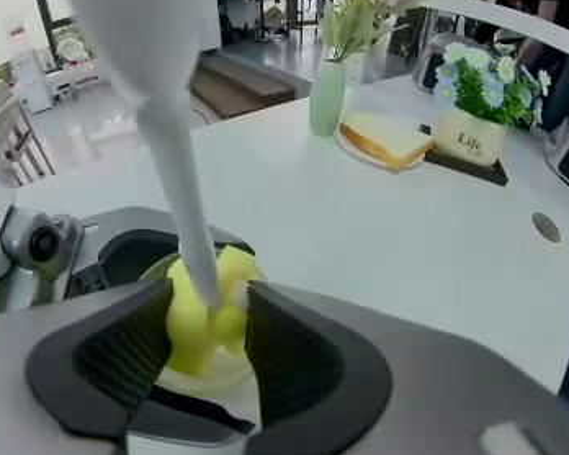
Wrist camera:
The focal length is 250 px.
In terms of depth, which comes first from the camera: the pale green vase at 326,105 or the spot at pixel 18,18? Use a full sentence.
Comparing the pale green vase at 326,105 and the spot at pixel 18,18, the smaller distance from the camera belongs to the pale green vase at 326,105.
What distance is there between the pale green vase at 326,105 and the spot at pixel 18,18? Use a full sentence.
Measured point to point, the pale green vase at 326,105 and the spot at pixel 18,18 are 367.8 cm apart.
Checking: how far is the spot at pixel 58,290 from the spot at pixel 311,108? Use a full sentence.
Taking depth into account, the spot at pixel 58,290 and the spot at pixel 311,108 are 40.9 cm apart.
Checking: how far is the spot at pixel 56,66 from the spot at pixel 250,156? Use a full sentence.
Measured point to point, the spot at pixel 56,66 and the spot at pixel 250,156 are 370.1 cm apart.
For the log: distance between the spot at pixel 409,135 and the spot at pixel 229,45? Use a full sentence.
In the real scene, the spot at pixel 409,135 and the spot at pixel 229,45 are separated by 351.6 cm, point to point.
When you look at this photo, can you tell me which of the two, the spot at pixel 250,156 or the spot at pixel 58,290, is positioned farther away from the camera that took it? Use a full sentence.
Looking at the spot at pixel 250,156 and the spot at pixel 58,290, the one further back is the spot at pixel 250,156.
